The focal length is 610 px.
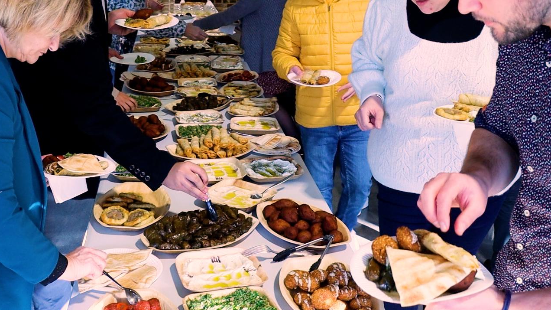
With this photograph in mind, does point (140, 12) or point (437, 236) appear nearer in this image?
point (437, 236)

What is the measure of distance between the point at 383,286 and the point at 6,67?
99 centimetres

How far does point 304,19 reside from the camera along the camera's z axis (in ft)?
9.99

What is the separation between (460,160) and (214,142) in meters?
1.09

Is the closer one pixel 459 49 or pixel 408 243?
pixel 408 243

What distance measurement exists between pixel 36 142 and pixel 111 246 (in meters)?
0.47

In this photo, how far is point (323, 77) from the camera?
9.53 feet

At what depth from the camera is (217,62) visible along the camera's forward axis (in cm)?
432

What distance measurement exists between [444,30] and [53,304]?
185 centimetres

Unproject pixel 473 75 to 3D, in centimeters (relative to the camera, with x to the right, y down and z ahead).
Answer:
(66, -26, 206)

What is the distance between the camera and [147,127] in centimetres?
285

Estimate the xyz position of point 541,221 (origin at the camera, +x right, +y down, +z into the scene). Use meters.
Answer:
(0.53, 0.13, 1.26)

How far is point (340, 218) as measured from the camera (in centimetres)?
339

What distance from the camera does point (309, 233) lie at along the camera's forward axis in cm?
193

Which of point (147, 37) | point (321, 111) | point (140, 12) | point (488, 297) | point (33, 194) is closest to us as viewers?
point (488, 297)

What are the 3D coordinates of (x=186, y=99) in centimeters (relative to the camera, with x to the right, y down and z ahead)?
(-49, -30, 331)

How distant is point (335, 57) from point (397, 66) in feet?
3.23

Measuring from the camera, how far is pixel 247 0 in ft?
13.4

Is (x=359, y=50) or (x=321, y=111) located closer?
(x=359, y=50)

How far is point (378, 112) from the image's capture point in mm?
2175

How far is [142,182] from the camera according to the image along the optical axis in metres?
2.23

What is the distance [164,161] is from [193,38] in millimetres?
2856

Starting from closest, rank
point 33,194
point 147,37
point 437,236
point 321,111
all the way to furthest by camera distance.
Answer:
point 437,236 → point 33,194 → point 321,111 → point 147,37
